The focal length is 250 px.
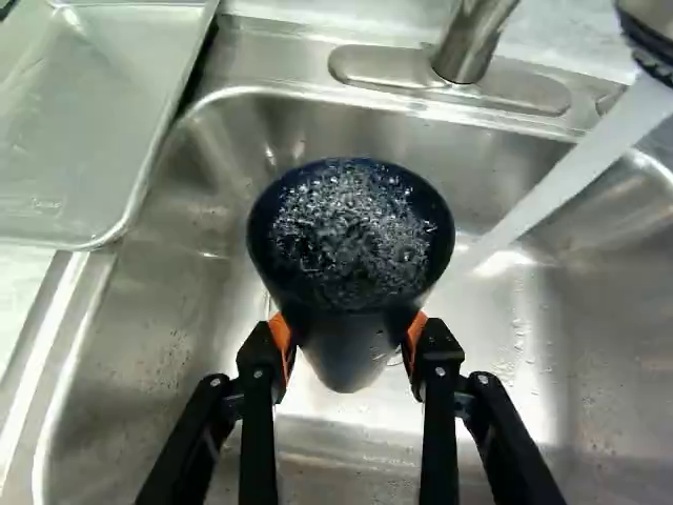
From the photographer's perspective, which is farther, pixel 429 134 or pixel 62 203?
pixel 429 134

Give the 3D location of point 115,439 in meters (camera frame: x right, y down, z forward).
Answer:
(-0.197, 0.150, 0.208)

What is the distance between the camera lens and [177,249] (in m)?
0.258

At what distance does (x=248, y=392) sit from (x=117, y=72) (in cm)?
34.2

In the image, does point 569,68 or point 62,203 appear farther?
point 569,68

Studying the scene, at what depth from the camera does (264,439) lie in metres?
0.095

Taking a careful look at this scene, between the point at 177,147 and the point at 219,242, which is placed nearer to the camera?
the point at 177,147

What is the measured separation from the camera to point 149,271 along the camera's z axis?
0.751ft

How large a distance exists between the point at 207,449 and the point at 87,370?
0.158 meters

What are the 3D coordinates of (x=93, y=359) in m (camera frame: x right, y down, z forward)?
(-0.193, 0.073, 0.188)

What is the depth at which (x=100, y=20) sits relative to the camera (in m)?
0.257

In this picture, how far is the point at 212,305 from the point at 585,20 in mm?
554

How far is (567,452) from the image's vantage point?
1.071 ft

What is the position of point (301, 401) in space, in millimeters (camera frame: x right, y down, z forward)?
(-64, 196, 357)

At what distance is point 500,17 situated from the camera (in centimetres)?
18.3

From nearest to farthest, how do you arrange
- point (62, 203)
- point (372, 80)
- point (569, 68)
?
point (62, 203)
point (372, 80)
point (569, 68)

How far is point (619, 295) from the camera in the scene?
309 mm

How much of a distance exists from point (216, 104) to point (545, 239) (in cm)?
48.4

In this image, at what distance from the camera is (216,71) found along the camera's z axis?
0.256 m

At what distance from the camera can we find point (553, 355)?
1.211 feet

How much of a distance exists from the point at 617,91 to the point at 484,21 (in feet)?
0.731

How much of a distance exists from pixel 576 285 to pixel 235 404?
0.473m

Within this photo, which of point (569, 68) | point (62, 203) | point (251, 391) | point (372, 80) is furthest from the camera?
point (569, 68)
